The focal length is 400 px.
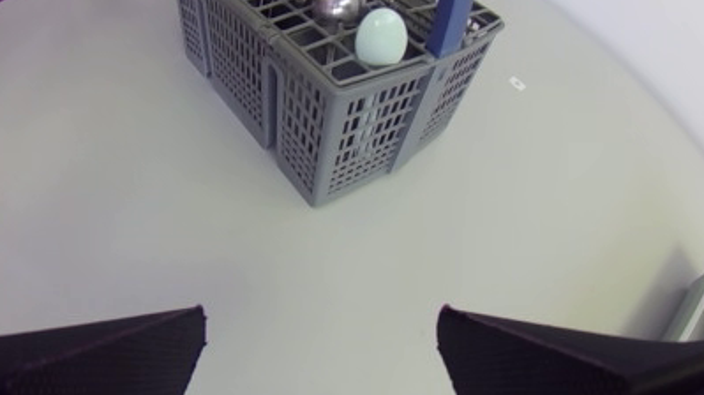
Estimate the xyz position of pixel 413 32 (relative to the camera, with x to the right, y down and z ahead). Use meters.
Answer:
(0.035, -0.092, 0.209)

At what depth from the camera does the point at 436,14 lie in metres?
0.186

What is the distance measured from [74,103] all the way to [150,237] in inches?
6.67

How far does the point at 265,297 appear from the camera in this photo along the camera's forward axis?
0.793 ft

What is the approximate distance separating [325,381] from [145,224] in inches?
6.30

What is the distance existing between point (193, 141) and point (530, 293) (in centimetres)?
28.2

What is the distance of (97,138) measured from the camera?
0.920 ft

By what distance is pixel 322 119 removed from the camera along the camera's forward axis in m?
0.209

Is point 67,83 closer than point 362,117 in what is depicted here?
No

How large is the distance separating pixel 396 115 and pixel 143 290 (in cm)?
19.3

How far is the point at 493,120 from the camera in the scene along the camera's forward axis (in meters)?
0.360

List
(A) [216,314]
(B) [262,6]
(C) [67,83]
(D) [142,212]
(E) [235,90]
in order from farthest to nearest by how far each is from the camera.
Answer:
(C) [67,83] > (E) [235,90] > (D) [142,212] > (A) [216,314] > (B) [262,6]

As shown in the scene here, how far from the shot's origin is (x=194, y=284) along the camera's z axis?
237mm

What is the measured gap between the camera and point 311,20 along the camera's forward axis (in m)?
0.200

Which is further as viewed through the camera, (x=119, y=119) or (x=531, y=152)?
(x=531, y=152)

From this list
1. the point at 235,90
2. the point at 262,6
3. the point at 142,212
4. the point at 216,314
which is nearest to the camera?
the point at 262,6

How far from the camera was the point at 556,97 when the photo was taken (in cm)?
40.3

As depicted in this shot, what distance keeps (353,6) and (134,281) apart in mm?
213

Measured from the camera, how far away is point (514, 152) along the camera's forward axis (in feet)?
1.126

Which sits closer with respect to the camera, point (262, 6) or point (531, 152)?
point (262, 6)

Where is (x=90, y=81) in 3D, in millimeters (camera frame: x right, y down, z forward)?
(-245, -113, 311)

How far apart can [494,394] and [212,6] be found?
256 millimetres

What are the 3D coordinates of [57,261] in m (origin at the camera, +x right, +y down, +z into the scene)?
(-0.206, 0.044, 0.224)
